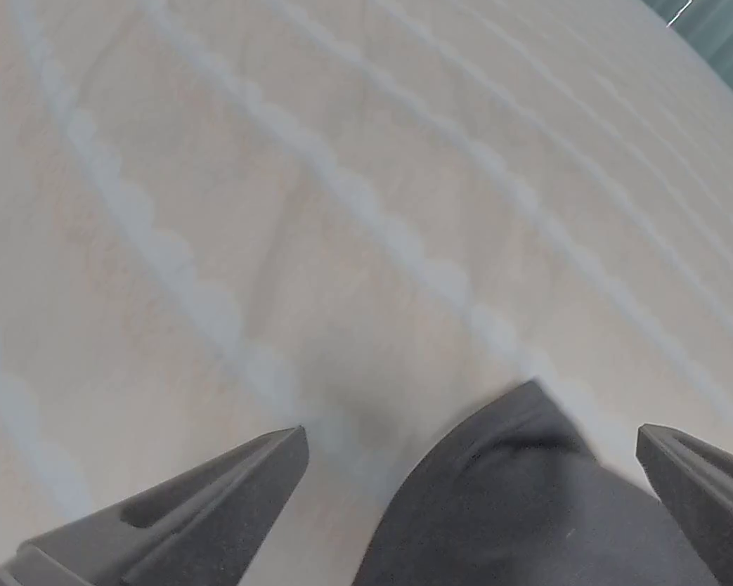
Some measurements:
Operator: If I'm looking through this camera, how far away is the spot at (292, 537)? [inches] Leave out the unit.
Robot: 4.5
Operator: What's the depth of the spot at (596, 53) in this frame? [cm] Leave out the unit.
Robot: 31.5
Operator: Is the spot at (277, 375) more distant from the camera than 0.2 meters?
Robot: No
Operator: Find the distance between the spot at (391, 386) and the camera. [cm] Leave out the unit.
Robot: 13.9
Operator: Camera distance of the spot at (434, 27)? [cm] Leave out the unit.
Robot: 24.5
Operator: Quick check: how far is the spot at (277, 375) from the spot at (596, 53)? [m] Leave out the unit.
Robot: 0.464
